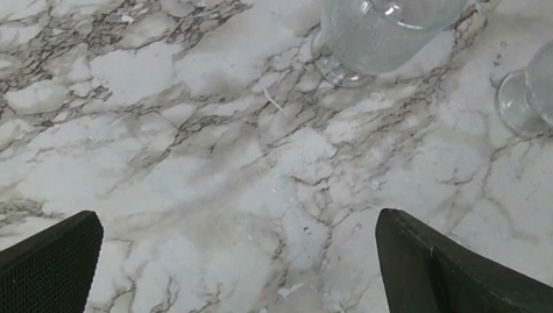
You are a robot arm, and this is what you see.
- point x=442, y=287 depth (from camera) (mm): 99
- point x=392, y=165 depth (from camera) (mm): 376
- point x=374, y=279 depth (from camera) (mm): 357
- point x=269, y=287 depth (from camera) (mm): 342
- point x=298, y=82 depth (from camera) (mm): 375
